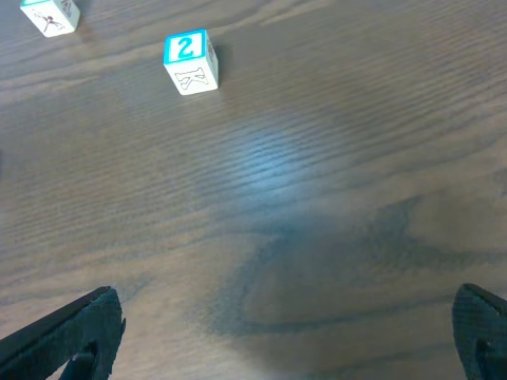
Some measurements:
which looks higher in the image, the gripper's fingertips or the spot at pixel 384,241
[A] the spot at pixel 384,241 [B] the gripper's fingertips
[A]
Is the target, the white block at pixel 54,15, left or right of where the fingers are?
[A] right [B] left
[B]
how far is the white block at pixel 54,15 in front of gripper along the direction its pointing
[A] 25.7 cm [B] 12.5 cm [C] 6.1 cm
[A]
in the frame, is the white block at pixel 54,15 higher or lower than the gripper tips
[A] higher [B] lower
[A]
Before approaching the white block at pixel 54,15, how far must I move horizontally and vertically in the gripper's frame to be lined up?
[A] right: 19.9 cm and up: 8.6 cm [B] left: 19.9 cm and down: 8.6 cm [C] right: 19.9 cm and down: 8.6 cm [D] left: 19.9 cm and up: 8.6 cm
[D]
